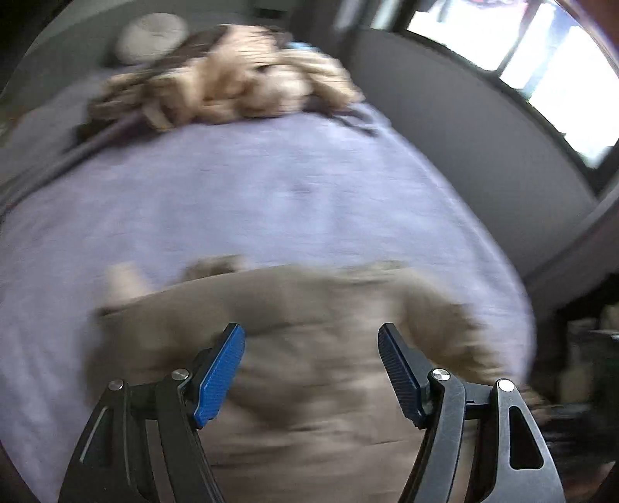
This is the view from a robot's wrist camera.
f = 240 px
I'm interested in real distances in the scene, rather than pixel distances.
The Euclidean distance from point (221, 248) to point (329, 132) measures 36.9 centimeters.
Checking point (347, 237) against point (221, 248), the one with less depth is point (221, 248).
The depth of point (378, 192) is 40.1 centimeters.
